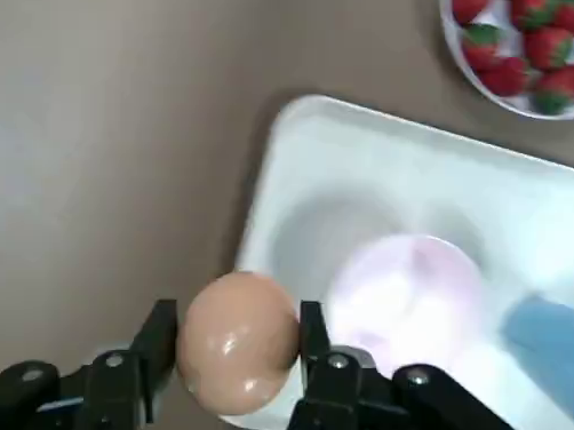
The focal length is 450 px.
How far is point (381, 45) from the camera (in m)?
0.337
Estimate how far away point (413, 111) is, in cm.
34.5
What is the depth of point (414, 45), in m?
0.340
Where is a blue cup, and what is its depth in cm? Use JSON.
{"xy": [571, 350], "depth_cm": 30.7}
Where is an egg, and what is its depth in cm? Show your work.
Pixel: (237, 335)
Endpoints: (237, 272), (237, 414)
Apparent size = 414 − 272 = 142 px
Physical size ≈ 4.4 cm
Distance = focal length × physical size / apparent size = 450 × 4.4 / 142 = 13.9 cm
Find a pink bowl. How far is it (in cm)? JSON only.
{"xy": [405, 299], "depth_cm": 34.6}
